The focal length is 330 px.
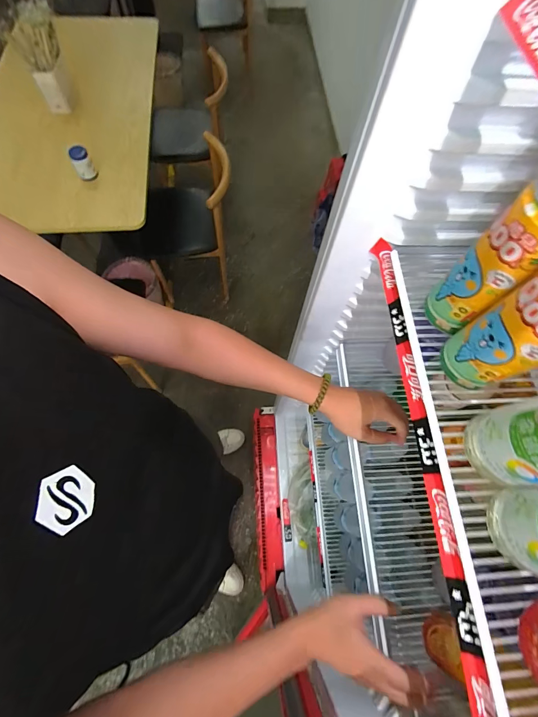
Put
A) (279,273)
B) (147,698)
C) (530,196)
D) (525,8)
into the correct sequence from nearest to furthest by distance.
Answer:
(525,8)
(530,196)
(147,698)
(279,273)

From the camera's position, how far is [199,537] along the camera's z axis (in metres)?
0.439

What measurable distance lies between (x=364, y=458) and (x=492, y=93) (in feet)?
1.827

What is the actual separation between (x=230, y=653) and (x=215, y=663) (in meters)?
0.019

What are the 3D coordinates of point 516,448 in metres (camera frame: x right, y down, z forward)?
(0.175, 0.063, 0.230)

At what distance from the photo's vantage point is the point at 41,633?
0.313 m

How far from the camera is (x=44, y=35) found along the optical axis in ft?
3.346

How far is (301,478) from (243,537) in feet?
2.009

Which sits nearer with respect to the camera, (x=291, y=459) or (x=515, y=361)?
(x=515, y=361)

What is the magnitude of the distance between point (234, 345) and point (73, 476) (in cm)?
26.9

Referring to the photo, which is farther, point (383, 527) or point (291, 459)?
point (291, 459)

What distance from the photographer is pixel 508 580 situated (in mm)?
257

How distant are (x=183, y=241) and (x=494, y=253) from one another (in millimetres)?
1357

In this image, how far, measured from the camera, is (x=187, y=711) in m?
0.341

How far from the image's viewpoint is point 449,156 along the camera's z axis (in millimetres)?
280

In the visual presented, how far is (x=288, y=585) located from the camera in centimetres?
103.0

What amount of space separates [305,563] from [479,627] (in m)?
0.908

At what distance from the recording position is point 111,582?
37.2 cm

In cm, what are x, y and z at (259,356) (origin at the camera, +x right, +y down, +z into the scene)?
(-1.5, -0.3, 48.9)

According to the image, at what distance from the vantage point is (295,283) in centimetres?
189.7

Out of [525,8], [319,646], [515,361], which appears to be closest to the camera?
[525,8]

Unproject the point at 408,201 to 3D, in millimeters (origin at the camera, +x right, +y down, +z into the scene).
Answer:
(134, -151, 314)
